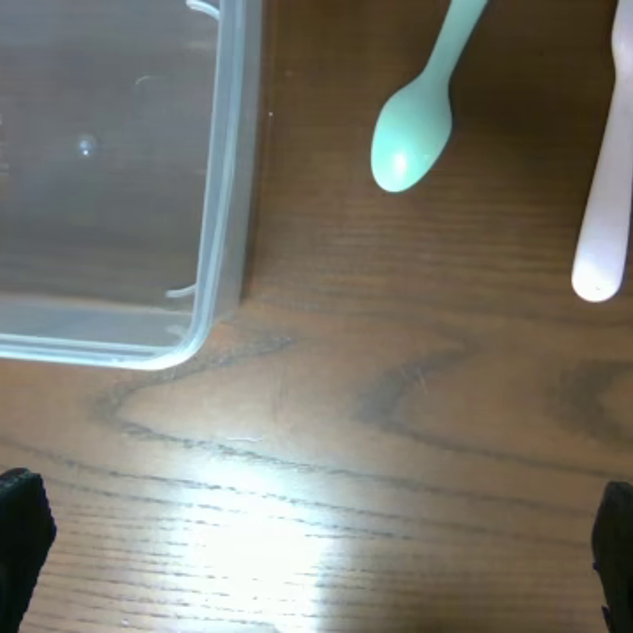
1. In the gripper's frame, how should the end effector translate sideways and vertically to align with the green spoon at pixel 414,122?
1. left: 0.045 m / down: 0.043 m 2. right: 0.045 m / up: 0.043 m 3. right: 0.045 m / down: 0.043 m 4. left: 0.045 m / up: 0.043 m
2
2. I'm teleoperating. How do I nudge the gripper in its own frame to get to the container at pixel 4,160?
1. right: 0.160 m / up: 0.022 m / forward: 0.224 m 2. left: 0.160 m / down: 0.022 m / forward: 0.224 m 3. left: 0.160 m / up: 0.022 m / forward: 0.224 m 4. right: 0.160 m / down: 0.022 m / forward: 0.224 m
3
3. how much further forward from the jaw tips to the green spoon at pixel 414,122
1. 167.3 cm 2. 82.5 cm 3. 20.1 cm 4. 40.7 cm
3
